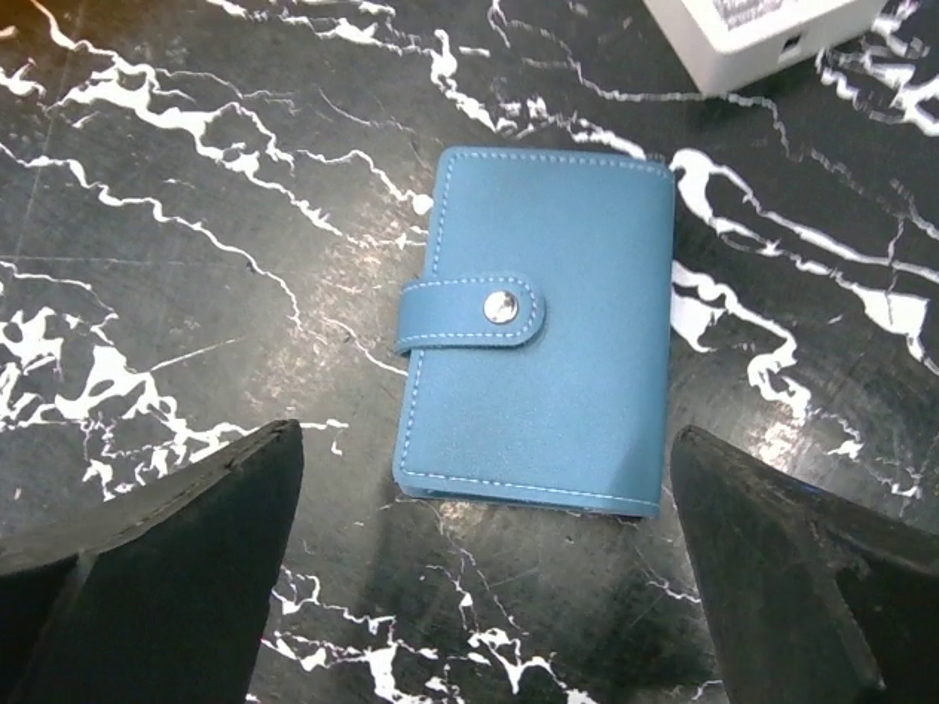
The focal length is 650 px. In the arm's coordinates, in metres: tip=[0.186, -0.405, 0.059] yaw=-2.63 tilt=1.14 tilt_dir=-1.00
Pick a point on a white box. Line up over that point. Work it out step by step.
White box: pixel (736, 37)
Spot straight below the gripper: (497, 452)
Offset right in the image ≈ 0.074 m
Offset up in the image ≈ 0.130 m
Image right, in the arm's axes = (cos(yaw), sin(yaw)) = (cos(-2.63), sin(-2.63)) = (-0.872, -0.490)
Image up, in the arm's axes = (-sin(yaw), cos(yaw)) = (0.490, -0.872)
Move = offset right × image right + offset up × image up = 0.074 × (-0.872, -0.490) + 0.130 × (0.490, -0.872) = (-0.001, -0.150) m
Goal = tip + move = (0.186, -0.405) + (-0.001, -0.150) = (0.185, -0.555) m
Length of the move = √((-0.001)² + (-0.150)²) = 0.150 m
Lined up to begin with (within 0.02 m)? 0.150 ≥ 0.02, so no
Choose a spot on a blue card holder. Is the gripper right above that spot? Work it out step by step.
Blue card holder: pixel (535, 305)
Spot straight below the gripper: (497, 452)
Offset right in the image ≈ 0.010 m
Offset up in the image ≈ 0.041 m
Image right, in the arm's axes = (cos(yaw), sin(yaw)) = (cos(-2.63), sin(-2.63)) = (-0.872, -0.490)
Image up, in the arm's axes = (-sin(yaw), cos(yaw)) = (0.490, -0.872)
Move = offset right × image right + offset up × image up = 0.010 × (-0.872, -0.490) + 0.041 × (0.490, -0.872) = (0.011, -0.041) m
Goal = tip + move = (0.186, -0.405) + (0.011, -0.041) = (0.197, -0.446) m
Length of the move = √(0.011² + (-0.041)²) = 0.042 m
Lined up (within 0.02 m)? 0.042 ≥ 0.02, so no
